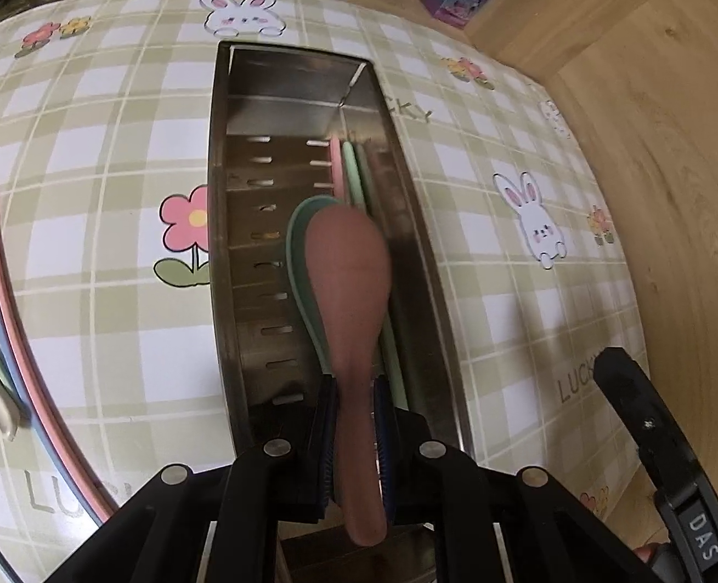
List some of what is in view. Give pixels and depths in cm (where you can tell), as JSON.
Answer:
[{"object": "steel tray", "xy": [222, 273], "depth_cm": 10.9}, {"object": "pink spoon", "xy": [348, 284], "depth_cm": 13.1}, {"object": "green spoon", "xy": [301, 268]}]

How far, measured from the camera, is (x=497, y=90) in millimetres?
333

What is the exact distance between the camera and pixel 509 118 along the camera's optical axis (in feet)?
1.041

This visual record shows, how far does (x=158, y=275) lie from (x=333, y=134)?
0.136m

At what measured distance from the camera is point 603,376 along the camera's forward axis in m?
0.109

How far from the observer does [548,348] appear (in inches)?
9.03

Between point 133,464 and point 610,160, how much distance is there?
59.6cm

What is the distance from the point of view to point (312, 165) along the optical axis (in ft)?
0.610

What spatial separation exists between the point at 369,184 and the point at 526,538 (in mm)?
178

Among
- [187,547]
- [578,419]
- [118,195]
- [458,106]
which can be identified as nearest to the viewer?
[187,547]

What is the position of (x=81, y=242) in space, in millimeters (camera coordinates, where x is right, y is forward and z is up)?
(-133, 121, 24)

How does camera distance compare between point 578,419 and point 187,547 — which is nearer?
point 187,547

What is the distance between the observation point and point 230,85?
16.8cm

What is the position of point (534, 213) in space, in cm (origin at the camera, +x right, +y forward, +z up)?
(16.0, 27.2, 7.1)

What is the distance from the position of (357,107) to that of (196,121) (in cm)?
9.9

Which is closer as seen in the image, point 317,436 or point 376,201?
point 317,436

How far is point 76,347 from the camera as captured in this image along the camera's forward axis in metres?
0.109

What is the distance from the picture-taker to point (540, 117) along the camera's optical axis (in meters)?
0.365
